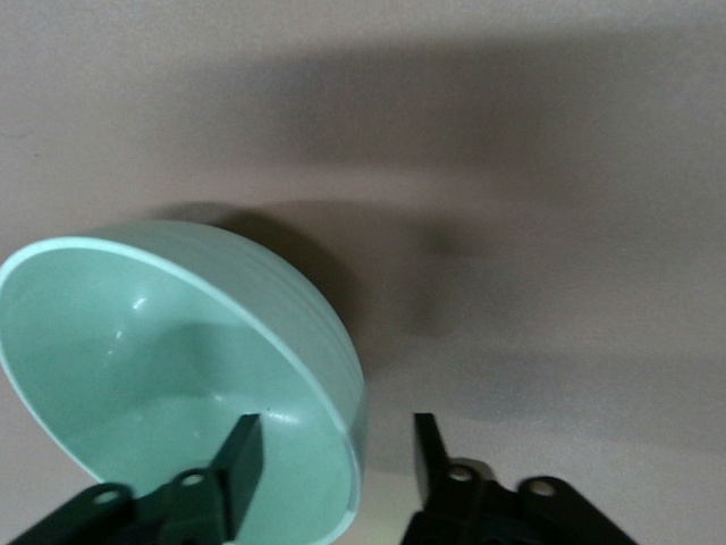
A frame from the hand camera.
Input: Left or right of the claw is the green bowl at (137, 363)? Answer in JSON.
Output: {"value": "left"}
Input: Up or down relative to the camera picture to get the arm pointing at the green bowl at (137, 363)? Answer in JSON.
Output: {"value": "up"}
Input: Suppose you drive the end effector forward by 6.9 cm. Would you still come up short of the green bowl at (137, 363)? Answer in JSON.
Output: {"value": false}
